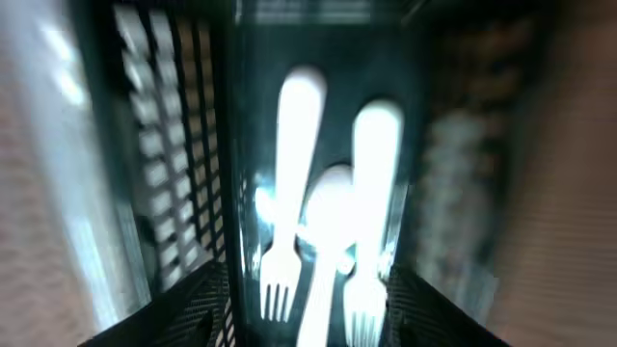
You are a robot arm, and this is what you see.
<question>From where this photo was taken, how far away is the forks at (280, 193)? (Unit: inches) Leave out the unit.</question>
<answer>7.4</answer>
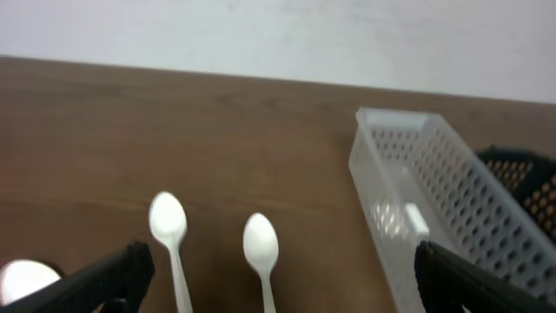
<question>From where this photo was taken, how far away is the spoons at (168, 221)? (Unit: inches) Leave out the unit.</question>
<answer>12.4</answer>
